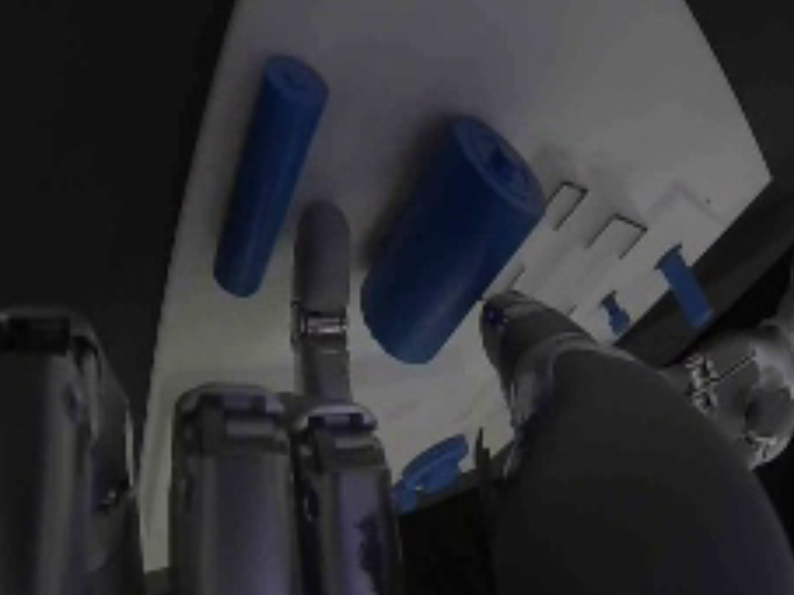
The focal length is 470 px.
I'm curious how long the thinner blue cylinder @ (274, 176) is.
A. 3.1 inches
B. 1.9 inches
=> B
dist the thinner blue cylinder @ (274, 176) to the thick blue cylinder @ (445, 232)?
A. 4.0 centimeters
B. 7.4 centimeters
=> A
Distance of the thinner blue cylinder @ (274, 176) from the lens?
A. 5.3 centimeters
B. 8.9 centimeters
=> B
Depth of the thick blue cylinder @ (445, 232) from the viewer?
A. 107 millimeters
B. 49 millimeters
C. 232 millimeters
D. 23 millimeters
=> A
